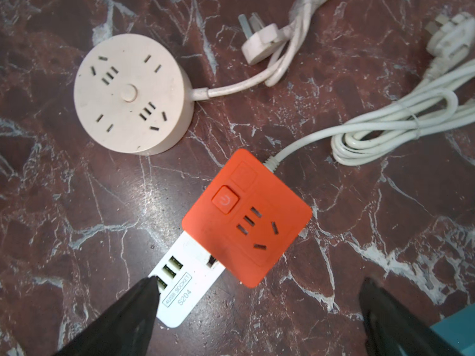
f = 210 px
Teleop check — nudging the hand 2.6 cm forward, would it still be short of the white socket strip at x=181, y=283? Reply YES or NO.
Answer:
YES
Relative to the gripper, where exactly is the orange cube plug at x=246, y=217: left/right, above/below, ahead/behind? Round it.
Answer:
The orange cube plug at x=246, y=217 is 1 cm to the left, 1 cm up and 4 cm forward.
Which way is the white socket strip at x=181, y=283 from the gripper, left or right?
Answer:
Confirmed: left.
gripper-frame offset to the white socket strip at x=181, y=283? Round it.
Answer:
Using the gripper's own axes, the move from the fingertips to the white socket strip at x=181, y=283 is 7 cm to the left, 8 cm down and 6 cm forward.
